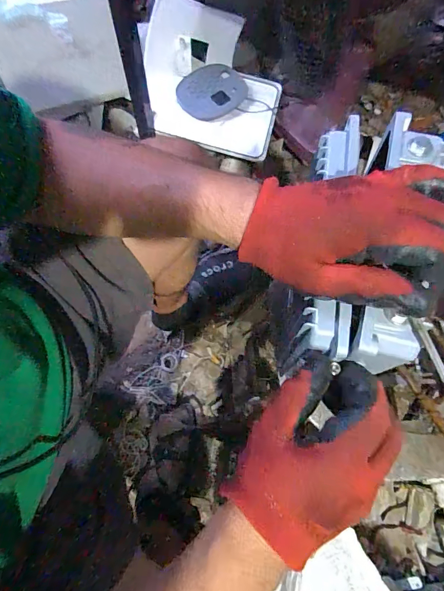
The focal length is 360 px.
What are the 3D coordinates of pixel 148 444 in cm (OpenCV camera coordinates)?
(-16.9, 34.0, 81.0)

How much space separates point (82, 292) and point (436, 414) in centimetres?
49.3

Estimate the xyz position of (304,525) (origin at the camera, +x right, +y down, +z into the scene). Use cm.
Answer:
(4.9, 14.0, 22.0)

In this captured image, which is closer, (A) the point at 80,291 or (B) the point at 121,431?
(A) the point at 80,291

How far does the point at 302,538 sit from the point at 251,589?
51 mm

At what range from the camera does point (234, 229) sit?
0.833 ft

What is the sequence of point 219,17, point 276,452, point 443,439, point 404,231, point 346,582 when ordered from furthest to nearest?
point 219,17 > point 443,439 > point 346,582 > point 276,452 > point 404,231

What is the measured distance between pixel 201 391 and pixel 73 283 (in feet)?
1.699

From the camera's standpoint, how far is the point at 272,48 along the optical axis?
37.88 inches

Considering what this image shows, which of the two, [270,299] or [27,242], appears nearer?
[27,242]

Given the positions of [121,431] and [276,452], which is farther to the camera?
[121,431]

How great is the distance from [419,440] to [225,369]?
0.461m

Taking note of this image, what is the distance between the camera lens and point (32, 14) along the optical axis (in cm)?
73.9

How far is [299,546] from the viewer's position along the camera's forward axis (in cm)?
22.4

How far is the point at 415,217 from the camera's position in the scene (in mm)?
214

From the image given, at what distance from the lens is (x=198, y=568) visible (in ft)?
0.764

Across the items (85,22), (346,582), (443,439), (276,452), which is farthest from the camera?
(85,22)

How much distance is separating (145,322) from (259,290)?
0.310 meters

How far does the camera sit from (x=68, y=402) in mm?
387

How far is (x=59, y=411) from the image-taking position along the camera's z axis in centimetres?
37.2

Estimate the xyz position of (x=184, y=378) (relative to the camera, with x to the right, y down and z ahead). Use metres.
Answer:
(-0.093, 0.199, 0.852)

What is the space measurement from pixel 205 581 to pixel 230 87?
3.359 feet

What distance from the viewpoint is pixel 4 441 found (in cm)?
30.1
